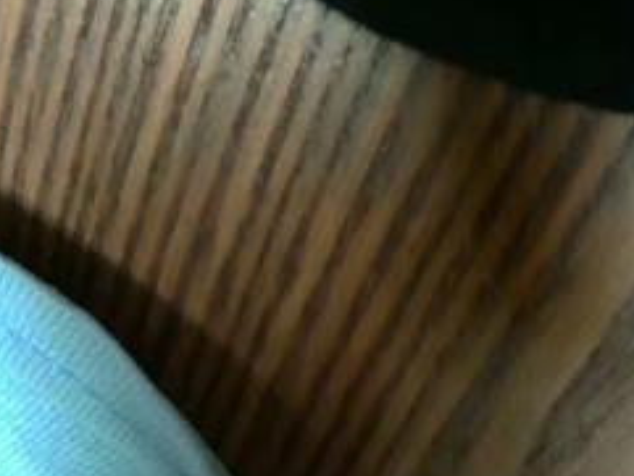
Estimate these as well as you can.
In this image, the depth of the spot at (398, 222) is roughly 7.2 centimeters.
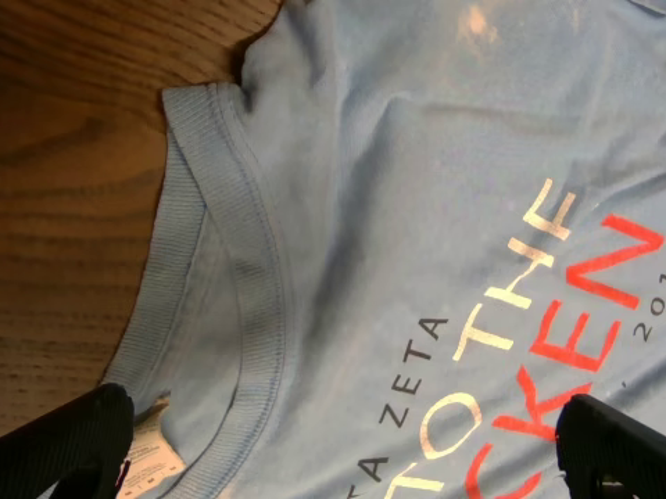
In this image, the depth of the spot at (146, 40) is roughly 14.3 centimeters.
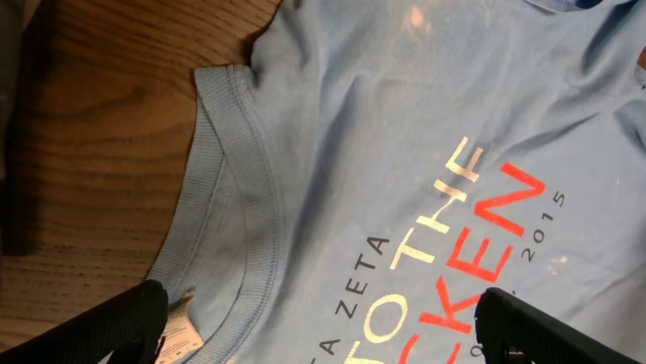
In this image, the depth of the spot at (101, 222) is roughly 15.2 centimeters.
